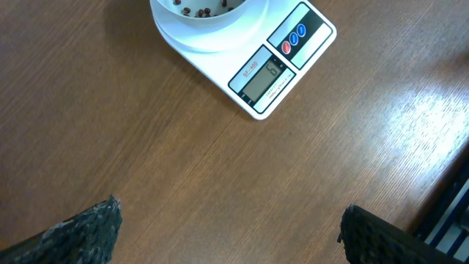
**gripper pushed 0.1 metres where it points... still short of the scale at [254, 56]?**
Yep.

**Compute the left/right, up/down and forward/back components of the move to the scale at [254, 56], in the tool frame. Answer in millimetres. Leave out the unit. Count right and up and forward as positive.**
[+24, +28, +228]

